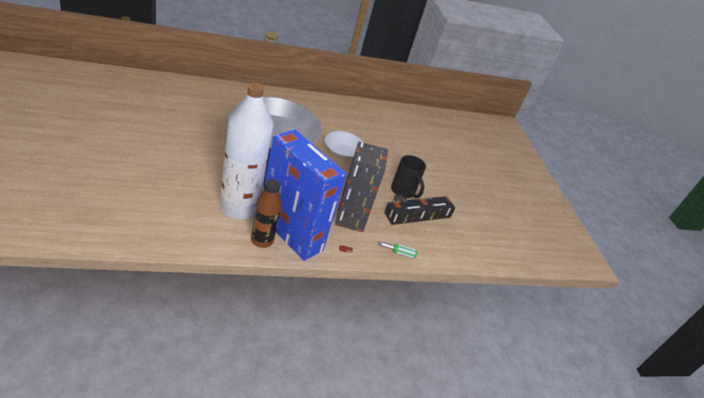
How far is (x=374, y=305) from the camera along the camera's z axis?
2.178 metres

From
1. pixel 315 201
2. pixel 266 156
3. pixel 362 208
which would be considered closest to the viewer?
pixel 315 201

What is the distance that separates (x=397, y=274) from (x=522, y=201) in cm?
51.0

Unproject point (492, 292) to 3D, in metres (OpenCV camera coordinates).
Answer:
(0.612, 0.406, 2.388)

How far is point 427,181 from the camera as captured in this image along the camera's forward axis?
148.2 cm

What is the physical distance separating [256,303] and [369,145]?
1.070 m

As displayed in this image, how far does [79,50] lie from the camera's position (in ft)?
4.956

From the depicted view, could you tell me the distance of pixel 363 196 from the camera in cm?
120.3

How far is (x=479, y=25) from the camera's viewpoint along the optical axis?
7.781ft

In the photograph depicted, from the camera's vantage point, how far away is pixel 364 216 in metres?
1.240

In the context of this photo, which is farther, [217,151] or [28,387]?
[28,387]

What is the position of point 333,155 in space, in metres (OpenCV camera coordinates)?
(-0.050, -0.117, 1.469)

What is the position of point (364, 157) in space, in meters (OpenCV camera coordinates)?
(0.025, -0.088, 1.158)

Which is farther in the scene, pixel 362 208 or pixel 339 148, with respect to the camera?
pixel 339 148

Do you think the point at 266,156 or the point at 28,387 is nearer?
the point at 266,156

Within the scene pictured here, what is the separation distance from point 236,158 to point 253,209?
14.9 centimetres

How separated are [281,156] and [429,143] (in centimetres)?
65.1

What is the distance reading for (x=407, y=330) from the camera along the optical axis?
212.4 centimetres

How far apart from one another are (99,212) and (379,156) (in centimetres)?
59.3

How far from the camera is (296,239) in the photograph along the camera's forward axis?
1154 millimetres

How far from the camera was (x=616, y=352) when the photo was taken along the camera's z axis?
90.35 inches

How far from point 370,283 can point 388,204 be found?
1000 millimetres

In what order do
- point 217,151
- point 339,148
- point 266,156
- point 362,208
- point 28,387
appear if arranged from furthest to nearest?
1. point 28,387
2. point 339,148
3. point 217,151
4. point 362,208
5. point 266,156
